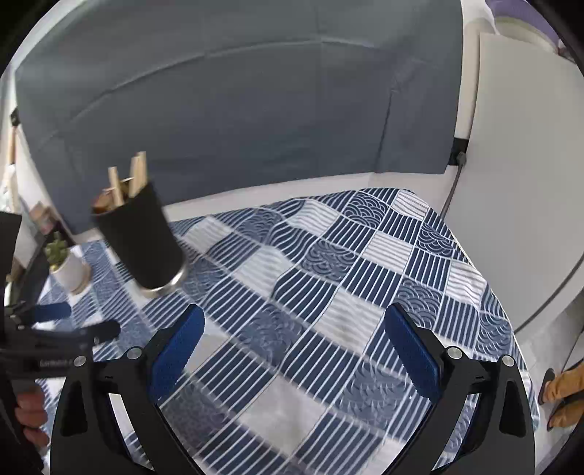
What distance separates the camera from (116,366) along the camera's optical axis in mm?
53

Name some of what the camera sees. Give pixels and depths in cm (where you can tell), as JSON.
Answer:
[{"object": "grey backdrop", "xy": [237, 110], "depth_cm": 36.2}, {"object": "white panel", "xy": [518, 201]}, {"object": "wooden handles", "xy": [128, 183], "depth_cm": 27.1}, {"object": "cup", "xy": [141, 241], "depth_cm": 25.0}, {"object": "cloth", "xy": [347, 274], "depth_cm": 31.9}]

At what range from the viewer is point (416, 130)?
432mm

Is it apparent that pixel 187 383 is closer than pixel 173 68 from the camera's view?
Yes

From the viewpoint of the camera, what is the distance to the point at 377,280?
30.7 centimetres

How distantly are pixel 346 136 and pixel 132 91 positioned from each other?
457 mm

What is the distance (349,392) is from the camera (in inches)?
7.92

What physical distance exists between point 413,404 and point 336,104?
1.655ft

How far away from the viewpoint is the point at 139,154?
0.813 feet

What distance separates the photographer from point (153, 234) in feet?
0.868

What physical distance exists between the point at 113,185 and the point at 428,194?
2.487ft

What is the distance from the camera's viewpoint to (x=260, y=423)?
181mm

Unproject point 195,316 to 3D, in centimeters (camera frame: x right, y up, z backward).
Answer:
(-4.8, -3.7, -10.1)

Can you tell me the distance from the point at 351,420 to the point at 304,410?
0.173 ft

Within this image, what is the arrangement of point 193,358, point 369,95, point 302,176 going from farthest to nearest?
point 302,176 > point 369,95 > point 193,358

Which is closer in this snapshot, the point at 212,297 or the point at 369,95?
the point at 212,297

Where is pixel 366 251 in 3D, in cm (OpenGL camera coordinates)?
(12.1, -1.3, -34.8)

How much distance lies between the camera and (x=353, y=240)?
0.365 metres
